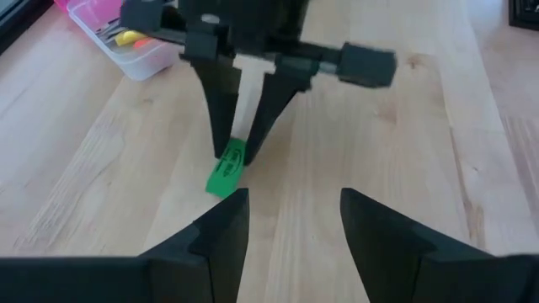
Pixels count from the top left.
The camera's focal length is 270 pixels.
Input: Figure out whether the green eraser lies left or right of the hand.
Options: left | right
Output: left
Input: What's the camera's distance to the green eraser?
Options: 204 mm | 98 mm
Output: 204 mm
